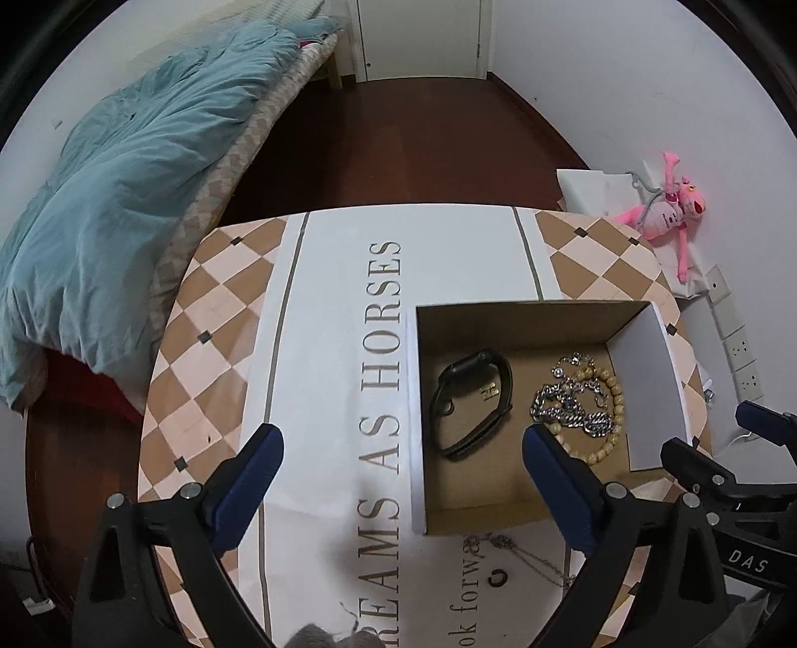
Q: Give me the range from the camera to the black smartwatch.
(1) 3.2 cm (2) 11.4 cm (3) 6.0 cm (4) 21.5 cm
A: (4) 21.5 cm
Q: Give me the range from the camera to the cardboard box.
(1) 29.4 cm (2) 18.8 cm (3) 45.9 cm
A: (2) 18.8 cm
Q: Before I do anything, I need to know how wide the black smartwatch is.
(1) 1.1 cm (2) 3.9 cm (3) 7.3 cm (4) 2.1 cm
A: (3) 7.3 cm
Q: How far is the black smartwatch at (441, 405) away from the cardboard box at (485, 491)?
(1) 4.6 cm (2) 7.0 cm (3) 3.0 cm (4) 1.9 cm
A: (2) 7.0 cm
